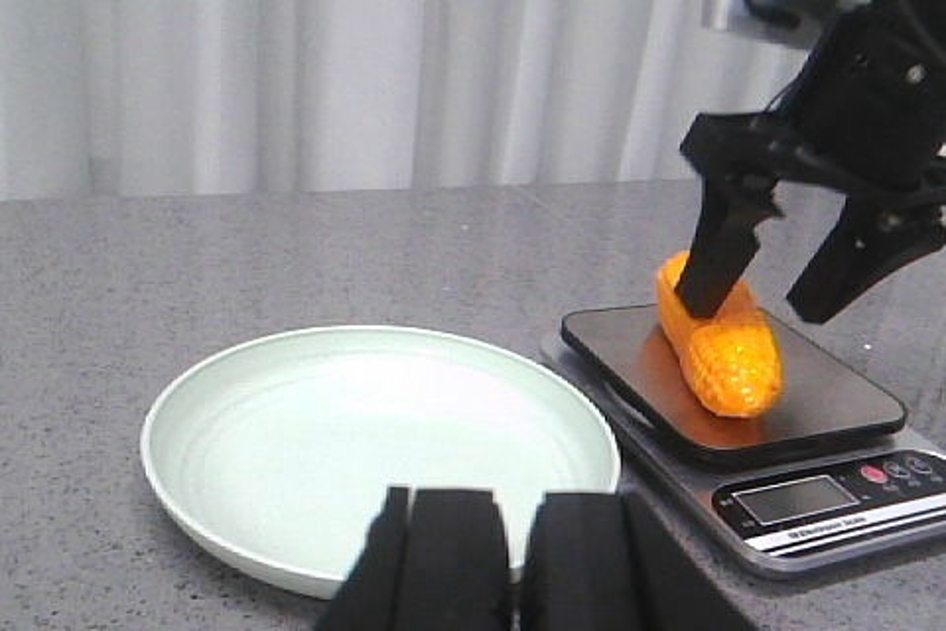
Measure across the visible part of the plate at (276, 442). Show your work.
True size ≈ 19.2 cm
Edges: (150, 482), (608, 429)
Size in the image = √((608 - 150)² + (482 - 429)²) = 461 px
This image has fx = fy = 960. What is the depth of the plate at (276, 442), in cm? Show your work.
Depth = focal length × true size / size in the image = 960 × 19.2 / 461 = 40.0 cm
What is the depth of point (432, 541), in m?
0.101
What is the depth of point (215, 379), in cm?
44.9
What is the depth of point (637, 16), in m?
0.868
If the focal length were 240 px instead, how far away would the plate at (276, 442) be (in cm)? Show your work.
Depth = focal length × true size / size in the image = 240 × 19.2 / 461 = 10.0 cm
